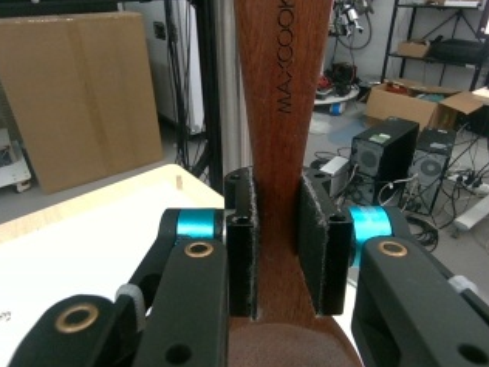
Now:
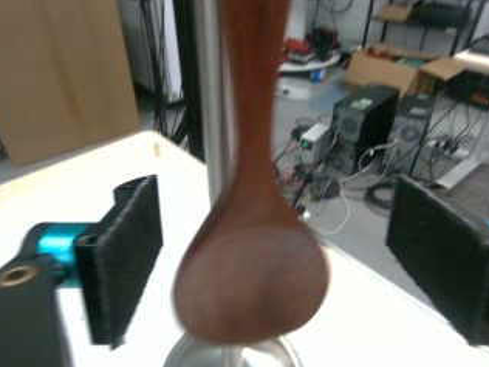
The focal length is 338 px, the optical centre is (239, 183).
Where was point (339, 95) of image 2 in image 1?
[358, 128]
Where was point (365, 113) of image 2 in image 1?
[384, 147]
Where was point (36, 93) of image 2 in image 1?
[68, 125]
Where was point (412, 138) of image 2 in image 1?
[432, 172]
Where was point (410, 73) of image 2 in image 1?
[430, 107]
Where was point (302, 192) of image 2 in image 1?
hidden
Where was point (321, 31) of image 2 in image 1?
[340, 67]
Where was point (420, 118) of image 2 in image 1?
[440, 152]
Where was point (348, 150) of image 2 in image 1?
[368, 184]
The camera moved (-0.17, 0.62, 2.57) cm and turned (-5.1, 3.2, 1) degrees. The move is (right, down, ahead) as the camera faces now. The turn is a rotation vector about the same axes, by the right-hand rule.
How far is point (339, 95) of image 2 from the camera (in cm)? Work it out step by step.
Match in image 1: (358, 128)
Lens distortion: small
Corrected for the turn = (358, 128) rotated by (5.1, -3.2, -1) degrees = (338, 96)
Parallax in x = 338 − 339 = -1 px, too small to triangulate
Depth ≈ 262.9 cm
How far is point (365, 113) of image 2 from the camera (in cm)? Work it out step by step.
Match in image 1: (384, 147)
Lens distortion: small
Corrected for the turn = (384, 147) rotated by (5.1, -3.2, -1) degrees = (363, 115)
Parallax in x = 363 − 365 = -2 px, too small to triangulate
Depth ≈ 153.9 cm
